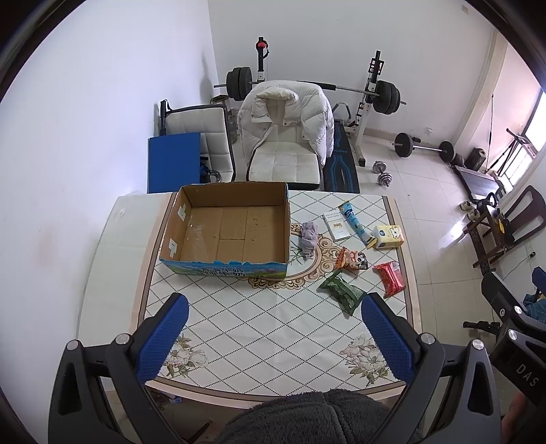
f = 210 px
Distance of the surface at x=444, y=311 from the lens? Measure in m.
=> 1.121 metres
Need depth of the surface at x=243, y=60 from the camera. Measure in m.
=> 1.532 metres
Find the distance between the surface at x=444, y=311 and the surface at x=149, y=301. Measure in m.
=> 1.829 metres
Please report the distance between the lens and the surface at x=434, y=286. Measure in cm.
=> 123.1 centimetres
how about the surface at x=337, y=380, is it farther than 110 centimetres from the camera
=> nope
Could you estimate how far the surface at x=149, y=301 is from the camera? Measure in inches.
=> 21.0 inches
